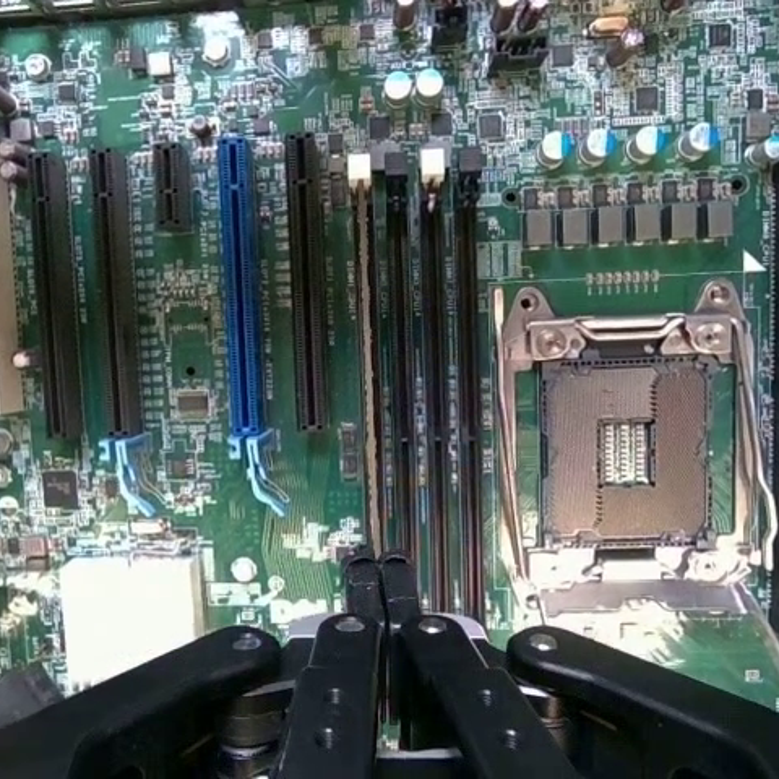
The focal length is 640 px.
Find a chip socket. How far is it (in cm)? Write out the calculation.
Position in the image: (625, 482)
Edge pixels: (625, 361), (627, 544)
Size in the image = √((627 - 625)² + (544 - 361)²) = 183 px
Actual size ≈ 5.7 cm
Distance from the camera = focal length × actual size / size in the image = 640 × 5.7 / 183 = 19.9 cm
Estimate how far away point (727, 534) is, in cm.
19.4
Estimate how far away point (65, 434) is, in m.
0.203
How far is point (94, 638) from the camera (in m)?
0.211
